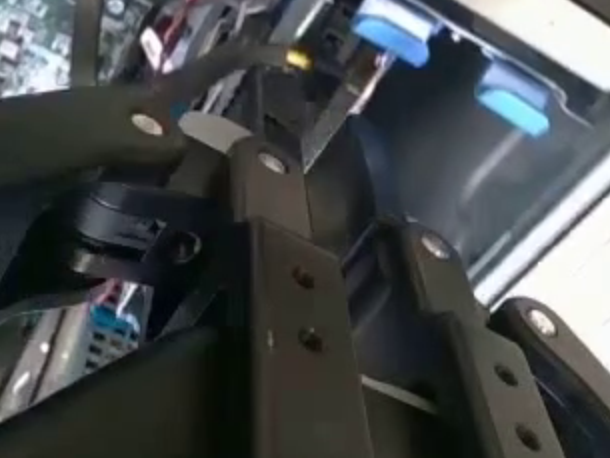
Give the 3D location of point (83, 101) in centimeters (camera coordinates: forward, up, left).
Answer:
(10.6, 1.8, 3.0)

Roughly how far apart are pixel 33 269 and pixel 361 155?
0.063 meters

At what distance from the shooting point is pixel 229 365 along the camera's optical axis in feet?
0.276

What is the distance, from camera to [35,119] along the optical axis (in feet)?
0.319

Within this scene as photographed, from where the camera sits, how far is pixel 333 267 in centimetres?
9.8

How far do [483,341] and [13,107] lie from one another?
0.212ft

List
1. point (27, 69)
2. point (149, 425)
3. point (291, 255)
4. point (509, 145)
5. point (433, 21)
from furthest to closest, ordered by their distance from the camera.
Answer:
point (27, 69) → point (509, 145) → point (433, 21) → point (291, 255) → point (149, 425)

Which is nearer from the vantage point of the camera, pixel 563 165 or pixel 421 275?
pixel 421 275

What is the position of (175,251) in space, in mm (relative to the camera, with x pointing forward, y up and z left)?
(108, -3, 18)

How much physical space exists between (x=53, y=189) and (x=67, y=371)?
18.7cm

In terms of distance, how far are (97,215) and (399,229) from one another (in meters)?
0.047

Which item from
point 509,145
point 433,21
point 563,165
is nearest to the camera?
point 433,21

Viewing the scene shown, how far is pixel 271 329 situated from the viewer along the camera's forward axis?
82mm

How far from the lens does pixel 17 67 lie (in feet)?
1.022

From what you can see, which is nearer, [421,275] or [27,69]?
[421,275]

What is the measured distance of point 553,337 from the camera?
11.5cm

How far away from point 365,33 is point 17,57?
199 millimetres

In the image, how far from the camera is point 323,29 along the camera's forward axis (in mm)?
164

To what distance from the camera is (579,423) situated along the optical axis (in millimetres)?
107

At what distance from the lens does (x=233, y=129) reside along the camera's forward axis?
12.9 centimetres

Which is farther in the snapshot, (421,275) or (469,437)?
(421,275)

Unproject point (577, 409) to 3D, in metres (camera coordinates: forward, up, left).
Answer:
(0.107, -0.024, -0.036)

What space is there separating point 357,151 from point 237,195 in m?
0.040
